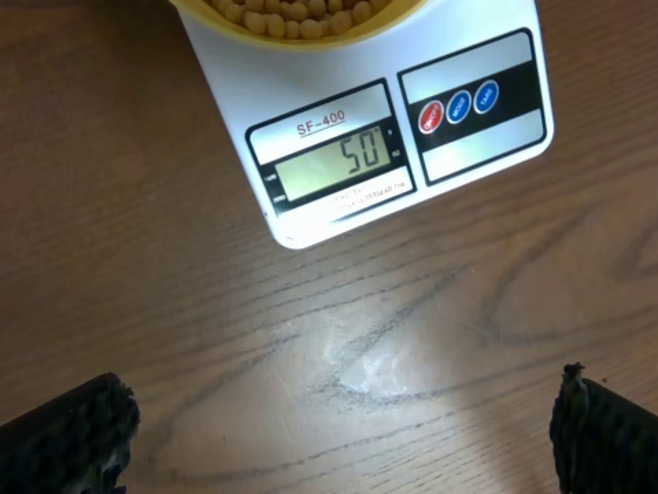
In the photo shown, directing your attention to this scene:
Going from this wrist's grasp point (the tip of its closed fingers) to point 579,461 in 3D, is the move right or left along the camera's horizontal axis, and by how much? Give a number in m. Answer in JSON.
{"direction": "right", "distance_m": 0.048}

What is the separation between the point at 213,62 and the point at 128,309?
127 millimetres

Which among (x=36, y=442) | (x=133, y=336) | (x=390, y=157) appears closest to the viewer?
(x=36, y=442)

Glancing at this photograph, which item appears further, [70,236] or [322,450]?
[322,450]

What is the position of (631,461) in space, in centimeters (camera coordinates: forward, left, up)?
(7.1, -5.0, -3.6)

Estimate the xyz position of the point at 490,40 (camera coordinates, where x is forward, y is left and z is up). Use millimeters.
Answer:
(200, -74, 95)

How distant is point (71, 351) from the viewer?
22.9 centimetres

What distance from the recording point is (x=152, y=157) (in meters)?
0.21

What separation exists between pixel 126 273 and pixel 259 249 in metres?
0.07

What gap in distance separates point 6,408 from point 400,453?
21.5 centimetres

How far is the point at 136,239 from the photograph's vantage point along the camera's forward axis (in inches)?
8.72

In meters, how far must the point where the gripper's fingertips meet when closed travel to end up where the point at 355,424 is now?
0.18

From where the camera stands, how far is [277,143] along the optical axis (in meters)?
0.20

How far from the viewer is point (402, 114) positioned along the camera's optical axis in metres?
0.20

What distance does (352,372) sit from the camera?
0.25m

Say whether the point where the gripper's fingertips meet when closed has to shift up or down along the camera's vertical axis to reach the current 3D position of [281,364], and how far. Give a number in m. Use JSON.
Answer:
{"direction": "down", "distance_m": 0.030}

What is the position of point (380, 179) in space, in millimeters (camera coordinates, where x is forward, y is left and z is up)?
(213, -25, 32)

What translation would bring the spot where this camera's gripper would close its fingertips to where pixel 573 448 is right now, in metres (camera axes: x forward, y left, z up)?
(-0.005, -0.048, -0.008)

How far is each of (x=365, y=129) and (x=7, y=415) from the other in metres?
0.23

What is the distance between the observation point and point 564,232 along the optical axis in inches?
9.84

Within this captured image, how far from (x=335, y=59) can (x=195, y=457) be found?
22.1cm

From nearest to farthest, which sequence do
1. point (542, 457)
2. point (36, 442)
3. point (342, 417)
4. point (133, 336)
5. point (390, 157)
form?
point (36, 442) → point (390, 157) → point (133, 336) → point (342, 417) → point (542, 457)

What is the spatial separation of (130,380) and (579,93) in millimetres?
284

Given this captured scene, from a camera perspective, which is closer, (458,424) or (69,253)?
(69,253)

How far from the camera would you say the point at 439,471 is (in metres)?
0.27

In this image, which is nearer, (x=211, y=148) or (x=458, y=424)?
(x=211, y=148)

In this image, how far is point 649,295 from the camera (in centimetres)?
26.7
